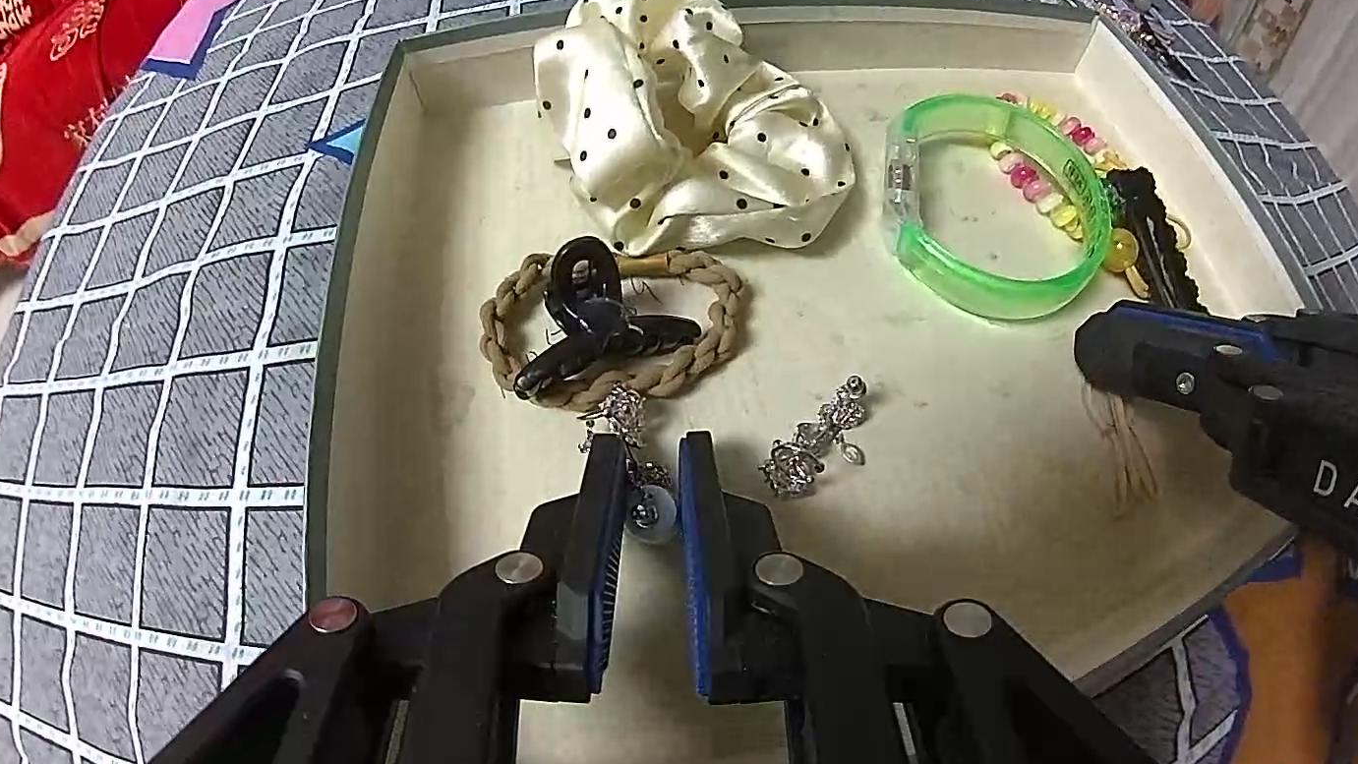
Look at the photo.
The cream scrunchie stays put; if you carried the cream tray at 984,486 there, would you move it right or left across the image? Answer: left
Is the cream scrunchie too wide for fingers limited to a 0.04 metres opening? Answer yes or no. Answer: Yes
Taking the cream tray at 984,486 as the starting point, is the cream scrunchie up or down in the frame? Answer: up
